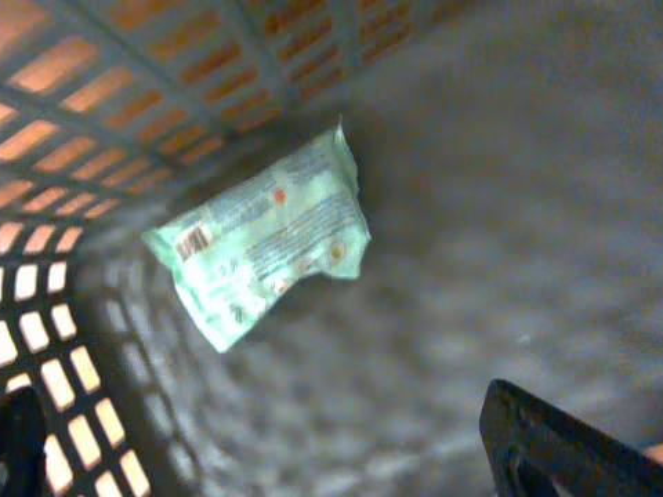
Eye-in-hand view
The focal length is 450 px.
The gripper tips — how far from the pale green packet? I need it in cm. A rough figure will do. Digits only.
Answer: 14
